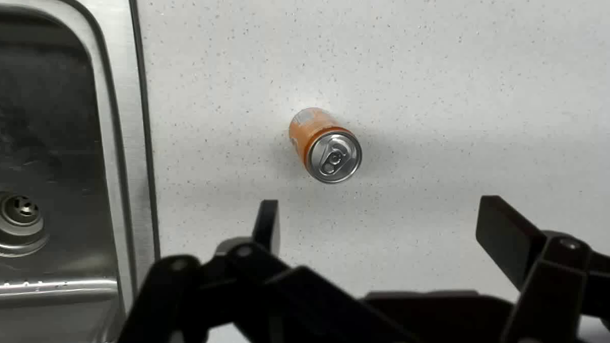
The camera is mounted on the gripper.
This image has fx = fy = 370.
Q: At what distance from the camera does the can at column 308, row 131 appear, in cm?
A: 35.9 cm, roughly.
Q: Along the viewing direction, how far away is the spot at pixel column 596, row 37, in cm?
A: It's roughly 46.0 cm from the lens.
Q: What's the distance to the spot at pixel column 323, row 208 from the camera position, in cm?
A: 48.1 cm, roughly.
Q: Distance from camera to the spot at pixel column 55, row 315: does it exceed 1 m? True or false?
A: False
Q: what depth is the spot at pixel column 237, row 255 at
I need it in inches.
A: Roughly 4.4 in.
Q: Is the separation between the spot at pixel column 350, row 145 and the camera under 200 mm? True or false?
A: False
